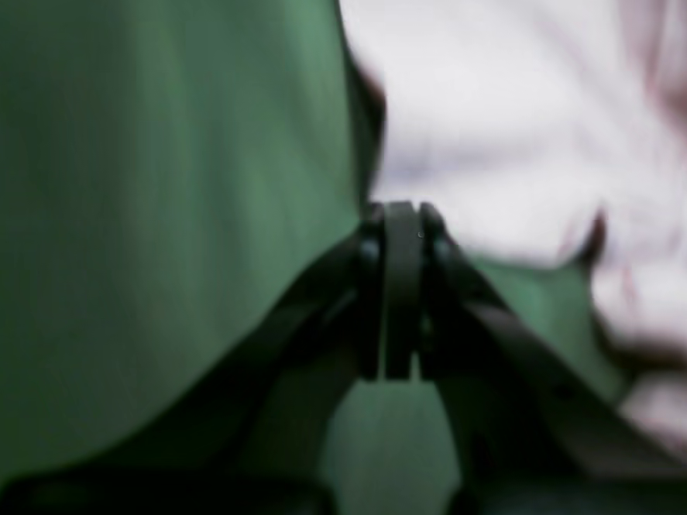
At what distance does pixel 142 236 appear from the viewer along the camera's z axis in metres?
0.17

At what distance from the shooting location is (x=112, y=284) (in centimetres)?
16.6

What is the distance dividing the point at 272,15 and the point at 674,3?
21.9 cm

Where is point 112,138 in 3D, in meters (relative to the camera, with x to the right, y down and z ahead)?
(-0.089, -0.046, 0.174)

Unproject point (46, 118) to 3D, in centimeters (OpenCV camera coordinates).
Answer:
(-11.2, -5.3, 17.3)

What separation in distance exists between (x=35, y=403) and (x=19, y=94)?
114 millimetres

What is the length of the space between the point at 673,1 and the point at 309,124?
0.22 metres

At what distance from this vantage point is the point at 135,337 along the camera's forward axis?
16.4 cm

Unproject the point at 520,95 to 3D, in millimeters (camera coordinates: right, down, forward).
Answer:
(85, -78, 193)

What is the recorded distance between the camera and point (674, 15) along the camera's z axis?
0.21 metres

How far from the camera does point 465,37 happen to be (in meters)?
0.20

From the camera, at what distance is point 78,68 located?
0.18 metres

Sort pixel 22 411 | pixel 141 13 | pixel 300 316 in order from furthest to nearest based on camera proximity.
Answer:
pixel 141 13 → pixel 22 411 → pixel 300 316

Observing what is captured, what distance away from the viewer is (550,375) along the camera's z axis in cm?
6.0

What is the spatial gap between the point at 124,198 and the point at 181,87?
0.169ft

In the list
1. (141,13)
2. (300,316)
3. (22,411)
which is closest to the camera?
(300,316)

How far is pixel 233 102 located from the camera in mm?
182

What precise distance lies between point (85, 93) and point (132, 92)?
0.054 ft

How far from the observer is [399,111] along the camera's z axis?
184 millimetres

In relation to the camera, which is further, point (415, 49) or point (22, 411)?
point (415, 49)

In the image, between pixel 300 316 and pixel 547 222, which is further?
pixel 547 222

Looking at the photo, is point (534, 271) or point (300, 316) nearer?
point (300, 316)

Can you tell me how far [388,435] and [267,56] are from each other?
16.7cm
